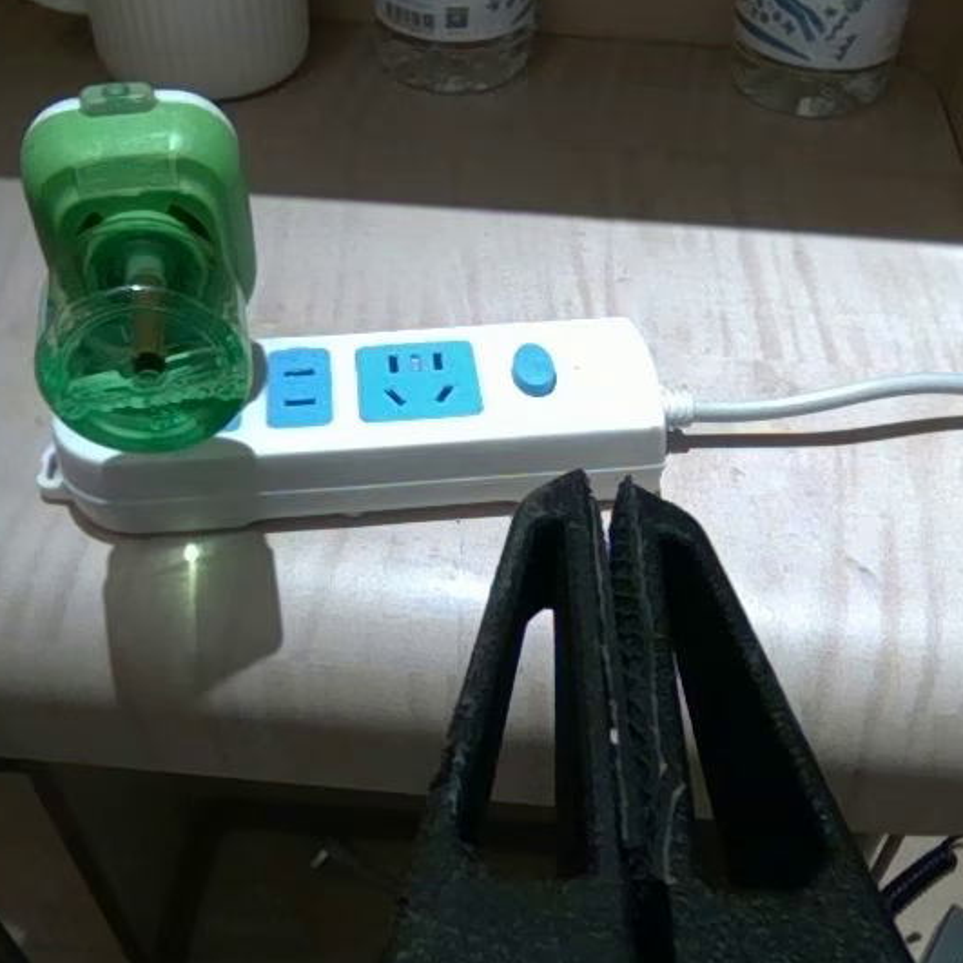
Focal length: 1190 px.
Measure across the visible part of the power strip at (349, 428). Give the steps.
True size ≈ 5.1 cm
Endpoints: (341, 337), (357, 514)
Size in the image = √((357 − 341)² + (514 − 337)²) = 178 px
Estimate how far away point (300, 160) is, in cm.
46.1
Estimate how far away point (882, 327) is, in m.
0.39
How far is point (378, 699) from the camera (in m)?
0.30
